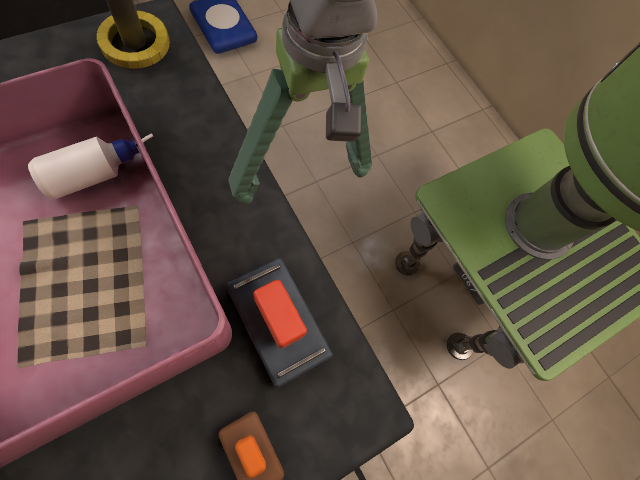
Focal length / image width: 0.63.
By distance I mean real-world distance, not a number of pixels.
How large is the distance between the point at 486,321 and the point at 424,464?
1.829 ft

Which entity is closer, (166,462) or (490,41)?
(166,462)

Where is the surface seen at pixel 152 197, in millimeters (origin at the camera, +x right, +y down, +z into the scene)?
(-290, -74, 710)

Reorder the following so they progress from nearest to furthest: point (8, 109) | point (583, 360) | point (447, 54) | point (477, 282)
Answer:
point (8, 109)
point (477, 282)
point (583, 360)
point (447, 54)

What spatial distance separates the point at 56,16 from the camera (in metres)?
1.481

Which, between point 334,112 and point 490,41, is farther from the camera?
point 490,41

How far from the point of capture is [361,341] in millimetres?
675

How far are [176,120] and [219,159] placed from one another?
118mm

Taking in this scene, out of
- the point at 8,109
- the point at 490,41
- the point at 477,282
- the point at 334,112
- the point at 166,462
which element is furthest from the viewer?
the point at 490,41

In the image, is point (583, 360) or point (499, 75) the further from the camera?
point (499, 75)

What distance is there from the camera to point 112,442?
1.906ft

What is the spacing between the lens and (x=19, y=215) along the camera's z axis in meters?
0.670

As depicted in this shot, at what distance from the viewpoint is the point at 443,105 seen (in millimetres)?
1911

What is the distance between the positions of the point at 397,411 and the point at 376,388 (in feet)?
0.153

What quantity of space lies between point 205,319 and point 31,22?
1.475 m

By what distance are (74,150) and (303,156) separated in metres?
1.137

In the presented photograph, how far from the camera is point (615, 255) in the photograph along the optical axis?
3.683 feet

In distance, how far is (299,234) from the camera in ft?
2.393

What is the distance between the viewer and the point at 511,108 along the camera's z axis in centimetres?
185.6

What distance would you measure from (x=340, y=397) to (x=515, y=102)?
1.685 meters

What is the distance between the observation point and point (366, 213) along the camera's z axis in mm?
1660

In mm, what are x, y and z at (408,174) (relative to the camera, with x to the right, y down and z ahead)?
(378, -280, 1752)

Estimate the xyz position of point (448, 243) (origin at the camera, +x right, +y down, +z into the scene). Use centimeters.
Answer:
(34.0, 0.9, 108.5)
